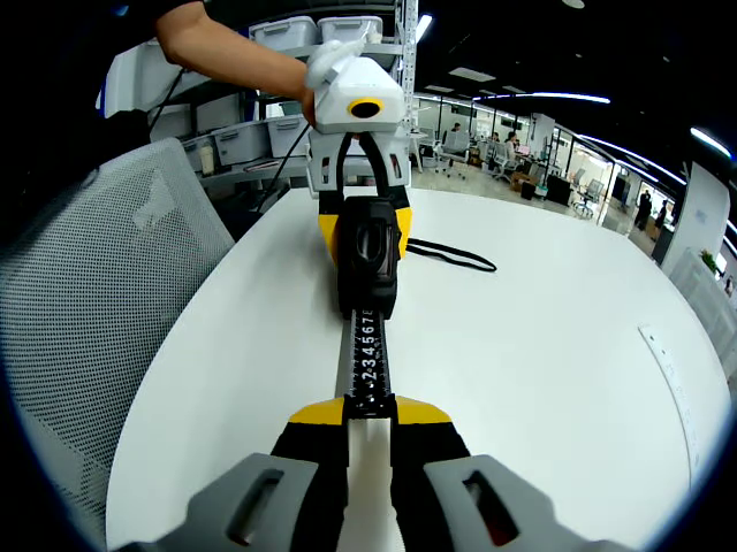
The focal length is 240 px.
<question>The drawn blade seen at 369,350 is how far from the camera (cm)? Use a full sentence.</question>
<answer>The estimated depth of the drawn blade seen at 369,350 from the camera is 14.9 cm.</answer>
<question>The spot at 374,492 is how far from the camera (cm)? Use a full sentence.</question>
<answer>The estimated depth of the spot at 374,492 from the camera is 9.5 cm.</answer>
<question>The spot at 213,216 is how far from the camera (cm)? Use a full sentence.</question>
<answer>The estimated depth of the spot at 213,216 from the camera is 28.3 cm.</answer>
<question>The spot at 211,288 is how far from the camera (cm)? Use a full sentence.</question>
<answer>The estimated depth of the spot at 211,288 from the camera is 22.4 cm.</answer>
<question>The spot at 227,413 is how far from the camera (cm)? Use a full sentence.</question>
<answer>The estimated depth of the spot at 227,413 from the camera is 12.4 cm.</answer>
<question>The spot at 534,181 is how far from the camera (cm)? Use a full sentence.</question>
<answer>The estimated depth of the spot at 534,181 from the camera is 356.8 cm.</answer>
